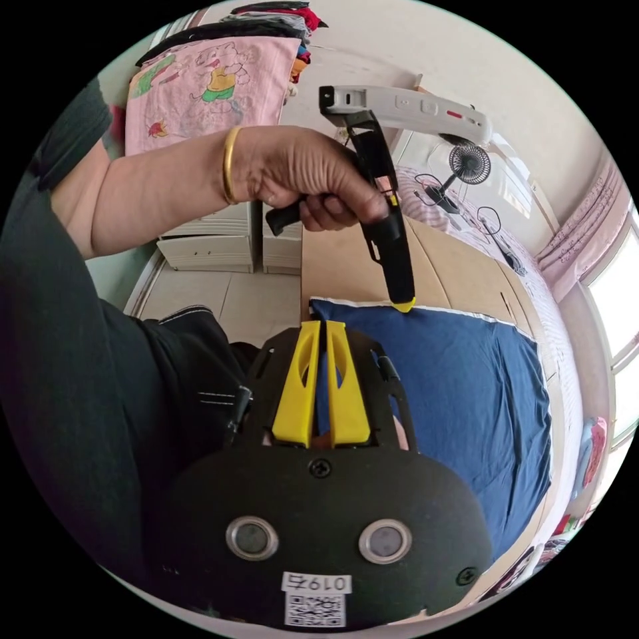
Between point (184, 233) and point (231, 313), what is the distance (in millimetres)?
639

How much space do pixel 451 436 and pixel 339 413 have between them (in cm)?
32.5

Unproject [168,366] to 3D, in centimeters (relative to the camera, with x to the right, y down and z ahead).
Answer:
(-17.8, 4.9, 17.2)

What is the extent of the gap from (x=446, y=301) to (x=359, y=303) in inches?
9.94

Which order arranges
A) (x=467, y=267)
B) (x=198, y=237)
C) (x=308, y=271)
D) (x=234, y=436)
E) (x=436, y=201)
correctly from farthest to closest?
1. (x=198, y=237)
2. (x=436, y=201)
3. (x=467, y=267)
4. (x=308, y=271)
5. (x=234, y=436)

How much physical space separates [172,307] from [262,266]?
0.760 meters

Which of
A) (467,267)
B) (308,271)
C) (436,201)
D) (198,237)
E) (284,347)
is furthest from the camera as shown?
(198,237)

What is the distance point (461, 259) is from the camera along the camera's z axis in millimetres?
542

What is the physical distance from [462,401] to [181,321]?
512 millimetres

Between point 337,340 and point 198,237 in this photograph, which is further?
point 198,237

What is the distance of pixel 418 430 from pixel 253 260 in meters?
1.328

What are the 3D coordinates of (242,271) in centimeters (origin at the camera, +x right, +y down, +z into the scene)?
(-60.0, -40.5, 132.4)

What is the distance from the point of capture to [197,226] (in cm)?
91.5

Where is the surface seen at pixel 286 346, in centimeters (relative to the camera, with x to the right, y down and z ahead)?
(-1.8, 1.1, 9.5)

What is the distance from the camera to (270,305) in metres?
1.250

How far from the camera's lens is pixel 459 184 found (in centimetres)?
93.9

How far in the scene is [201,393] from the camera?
18.6 cm

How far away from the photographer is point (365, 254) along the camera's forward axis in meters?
0.402

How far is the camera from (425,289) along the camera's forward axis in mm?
392

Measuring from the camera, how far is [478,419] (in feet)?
0.868

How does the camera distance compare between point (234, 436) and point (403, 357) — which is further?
point (403, 357)

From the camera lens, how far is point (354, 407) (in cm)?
6.8

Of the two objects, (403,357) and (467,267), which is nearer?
(403,357)
